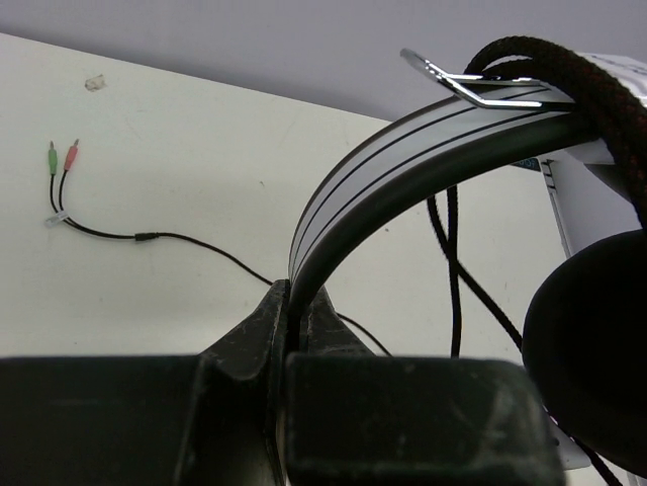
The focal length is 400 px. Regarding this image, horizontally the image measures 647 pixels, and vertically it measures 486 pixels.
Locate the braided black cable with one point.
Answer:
(576,71)

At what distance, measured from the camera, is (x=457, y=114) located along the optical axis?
0.094 metres

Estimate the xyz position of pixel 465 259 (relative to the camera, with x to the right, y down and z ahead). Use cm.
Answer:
(25.0, 2.1, 66.1)

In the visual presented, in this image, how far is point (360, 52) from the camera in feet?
1.905

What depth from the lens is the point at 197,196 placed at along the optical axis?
1.768 feet

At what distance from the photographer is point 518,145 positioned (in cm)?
8.4

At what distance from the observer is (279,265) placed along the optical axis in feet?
1.786

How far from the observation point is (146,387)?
0.107 feet

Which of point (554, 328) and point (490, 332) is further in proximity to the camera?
point (490, 332)

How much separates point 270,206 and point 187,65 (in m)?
0.252

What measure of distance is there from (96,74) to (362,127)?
0.413 meters

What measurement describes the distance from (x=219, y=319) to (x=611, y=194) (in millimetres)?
758

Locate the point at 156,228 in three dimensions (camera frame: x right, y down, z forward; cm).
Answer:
(-20.4, -2.4, 50.5)

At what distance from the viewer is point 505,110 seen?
8.7 cm

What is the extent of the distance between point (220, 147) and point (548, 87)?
53.7cm

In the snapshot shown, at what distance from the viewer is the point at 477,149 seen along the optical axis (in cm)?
8.6

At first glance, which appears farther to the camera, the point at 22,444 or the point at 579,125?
the point at 579,125

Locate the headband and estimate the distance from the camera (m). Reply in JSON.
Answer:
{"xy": [404, 162], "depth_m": 0.096}

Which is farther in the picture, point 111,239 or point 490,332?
point 490,332
